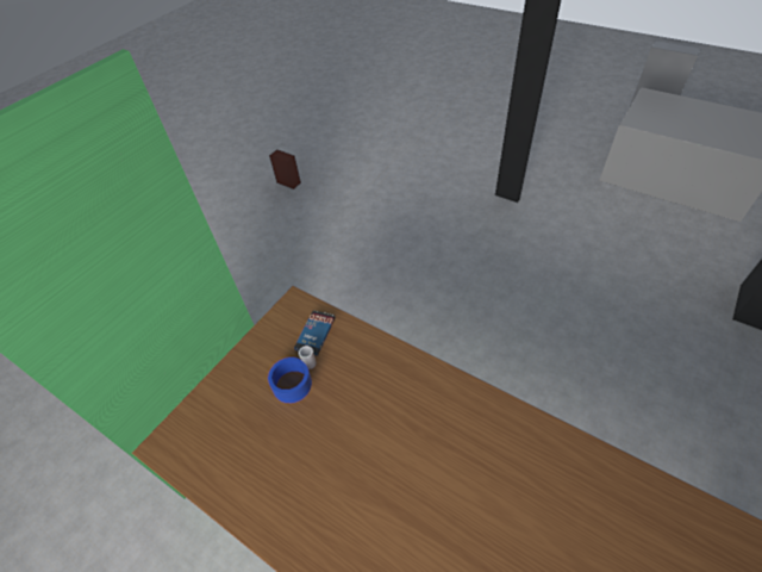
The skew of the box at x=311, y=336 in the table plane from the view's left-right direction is 72°.
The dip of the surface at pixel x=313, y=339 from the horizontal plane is 0°.
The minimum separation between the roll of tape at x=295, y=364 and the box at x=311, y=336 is 43 millimeters.
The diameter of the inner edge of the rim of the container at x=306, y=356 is 28 millimeters.
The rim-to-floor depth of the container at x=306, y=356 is 48 millimeters.
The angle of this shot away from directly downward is 40°.
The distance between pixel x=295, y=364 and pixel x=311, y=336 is 95 millimeters.
